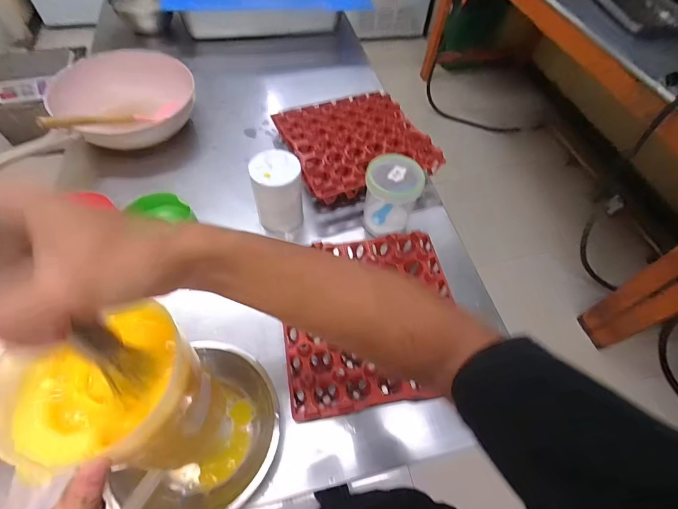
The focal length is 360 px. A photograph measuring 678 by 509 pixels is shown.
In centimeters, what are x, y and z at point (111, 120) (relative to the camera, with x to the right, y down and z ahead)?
(-50.1, -29.4, 78.3)

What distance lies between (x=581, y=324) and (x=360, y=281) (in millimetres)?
1913

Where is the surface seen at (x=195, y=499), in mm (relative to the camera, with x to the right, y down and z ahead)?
(-186, 317, 461)

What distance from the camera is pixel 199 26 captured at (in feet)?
3.618

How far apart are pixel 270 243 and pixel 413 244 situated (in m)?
0.478

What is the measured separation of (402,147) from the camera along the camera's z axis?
2.513 feet

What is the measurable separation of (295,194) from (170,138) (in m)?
0.402

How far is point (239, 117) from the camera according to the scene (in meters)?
0.899

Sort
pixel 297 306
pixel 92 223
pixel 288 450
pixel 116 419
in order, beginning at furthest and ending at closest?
pixel 288 450
pixel 116 419
pixel 297 306
pixel 92 223

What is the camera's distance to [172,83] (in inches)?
35.95

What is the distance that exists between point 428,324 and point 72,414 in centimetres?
27.9

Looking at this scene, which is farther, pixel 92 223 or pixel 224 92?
pixel 224 92

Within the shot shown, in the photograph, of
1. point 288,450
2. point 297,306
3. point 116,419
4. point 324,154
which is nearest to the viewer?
point 297,306

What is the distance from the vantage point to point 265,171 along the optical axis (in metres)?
0.621

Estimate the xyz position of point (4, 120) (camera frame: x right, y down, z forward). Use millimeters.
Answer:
(-1754, -701, 1866)

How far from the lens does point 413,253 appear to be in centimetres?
65.1

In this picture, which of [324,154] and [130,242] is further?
[324,154]

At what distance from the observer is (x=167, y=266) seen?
0.188m

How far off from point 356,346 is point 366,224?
0.479 m

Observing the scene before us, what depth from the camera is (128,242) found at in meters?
0.170

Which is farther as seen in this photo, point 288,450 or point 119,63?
point 288,450

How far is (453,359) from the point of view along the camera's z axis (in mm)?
252

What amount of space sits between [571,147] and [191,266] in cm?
269.0
